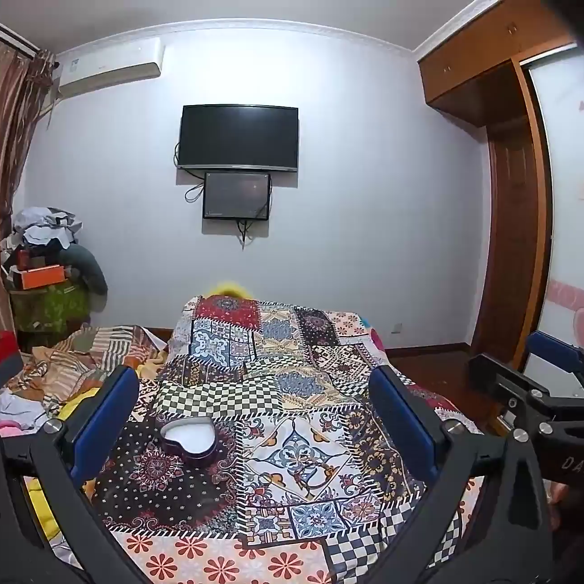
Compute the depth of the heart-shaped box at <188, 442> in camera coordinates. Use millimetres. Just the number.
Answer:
395
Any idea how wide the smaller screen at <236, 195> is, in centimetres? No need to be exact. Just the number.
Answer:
39
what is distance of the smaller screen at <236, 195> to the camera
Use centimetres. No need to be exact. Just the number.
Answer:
158
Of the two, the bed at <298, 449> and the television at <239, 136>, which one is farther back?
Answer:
television
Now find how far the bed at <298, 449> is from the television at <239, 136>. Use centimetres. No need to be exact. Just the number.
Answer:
163
